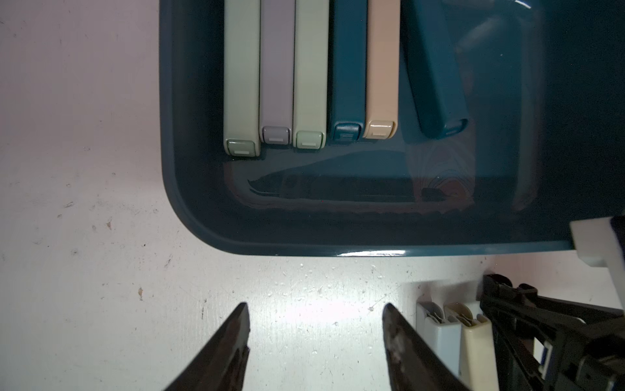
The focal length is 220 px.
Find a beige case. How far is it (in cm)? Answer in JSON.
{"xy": [382, 18], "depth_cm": 18.3}
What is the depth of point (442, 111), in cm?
19.2
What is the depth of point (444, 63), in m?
0.192
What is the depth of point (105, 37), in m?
0.186
